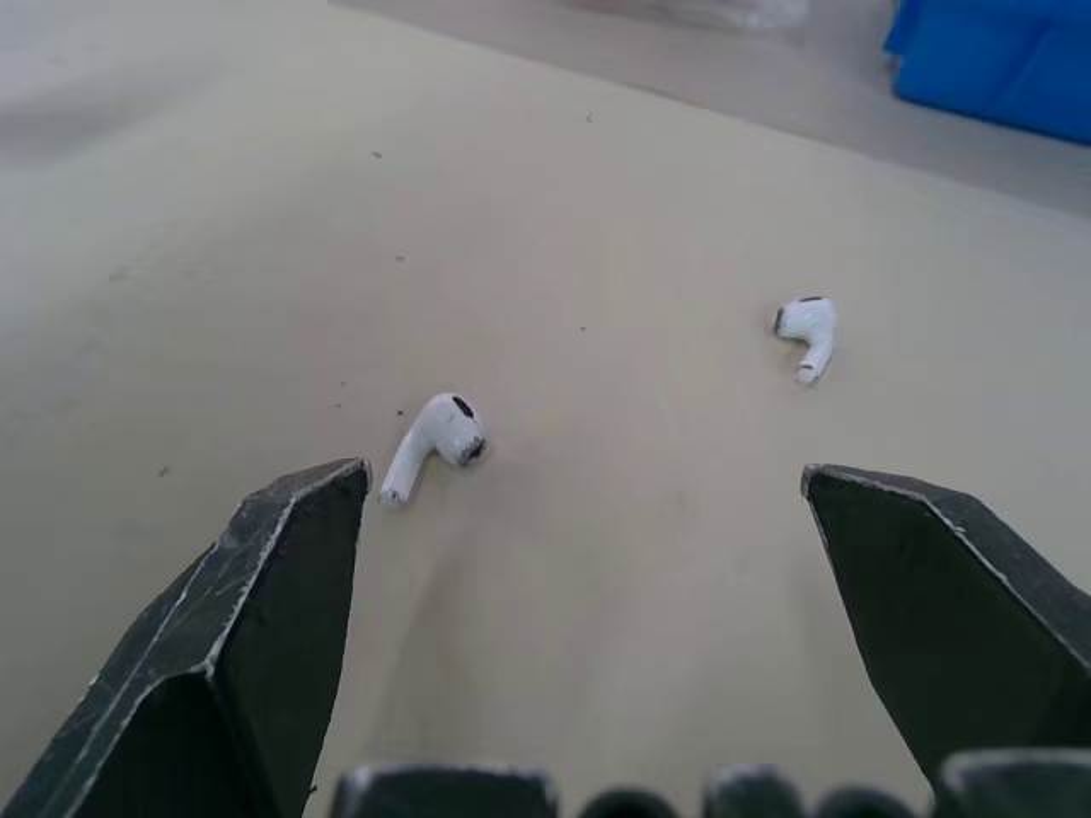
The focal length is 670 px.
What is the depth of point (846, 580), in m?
0.092
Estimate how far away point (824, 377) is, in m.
0.196
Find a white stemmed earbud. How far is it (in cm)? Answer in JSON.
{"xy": [449, 426], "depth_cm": 15.4}
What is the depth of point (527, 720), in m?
0.118
